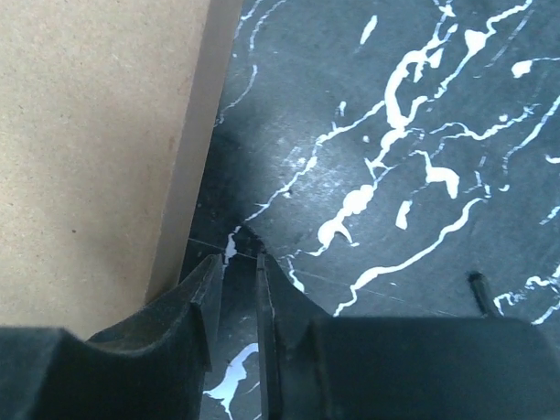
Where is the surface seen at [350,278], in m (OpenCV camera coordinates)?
(0.028, 0.028, 0.161)

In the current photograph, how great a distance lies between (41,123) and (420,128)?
137 mm

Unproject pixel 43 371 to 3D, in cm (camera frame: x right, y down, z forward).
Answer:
(-2.2, 1.5, 3.5)

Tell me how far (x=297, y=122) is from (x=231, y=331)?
87 mm

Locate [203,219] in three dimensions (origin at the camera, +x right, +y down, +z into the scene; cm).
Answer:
(-2.9, 0.3, 14.9)

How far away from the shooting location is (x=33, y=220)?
0.140 meters

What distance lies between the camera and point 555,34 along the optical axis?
15.0cm

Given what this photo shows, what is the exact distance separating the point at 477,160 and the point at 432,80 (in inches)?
1.41

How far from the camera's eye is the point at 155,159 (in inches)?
5.55

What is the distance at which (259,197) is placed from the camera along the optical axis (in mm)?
150

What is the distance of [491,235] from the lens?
164mm

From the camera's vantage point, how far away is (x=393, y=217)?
15.7cm

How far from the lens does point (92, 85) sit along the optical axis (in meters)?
0.133

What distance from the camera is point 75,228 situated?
5.63 inches

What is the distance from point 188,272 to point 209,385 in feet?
0.168

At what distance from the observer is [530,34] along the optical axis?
14.9 cm

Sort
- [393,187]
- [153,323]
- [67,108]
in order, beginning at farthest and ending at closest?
[393,187]
[67,108]
[153,323]

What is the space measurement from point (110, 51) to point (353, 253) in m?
0.115

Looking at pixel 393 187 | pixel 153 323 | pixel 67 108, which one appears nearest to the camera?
pixel 153 323

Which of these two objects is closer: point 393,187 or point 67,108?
point 67,108

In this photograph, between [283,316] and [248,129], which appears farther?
[248,129]

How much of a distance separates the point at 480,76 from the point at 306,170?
2.85 inches
